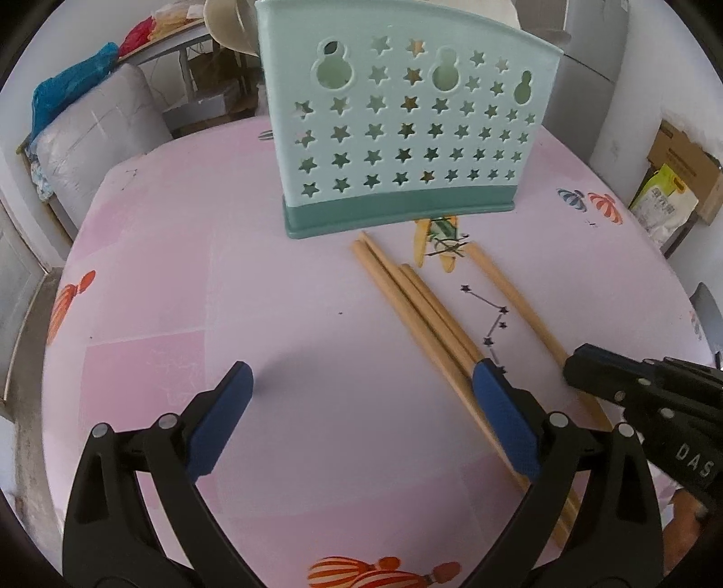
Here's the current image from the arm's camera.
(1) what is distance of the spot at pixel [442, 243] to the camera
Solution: 6.9 inches.
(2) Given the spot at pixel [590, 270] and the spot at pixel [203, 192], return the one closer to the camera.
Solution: The spot at pixel [590, 270].
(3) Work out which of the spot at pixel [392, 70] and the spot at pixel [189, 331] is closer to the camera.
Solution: The spot at pixel [392, 70].
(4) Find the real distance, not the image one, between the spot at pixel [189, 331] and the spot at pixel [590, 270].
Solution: 11.2 inches.
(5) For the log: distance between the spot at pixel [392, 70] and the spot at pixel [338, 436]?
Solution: 6.6 inches.
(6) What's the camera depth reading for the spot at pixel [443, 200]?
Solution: 7.1 inches.
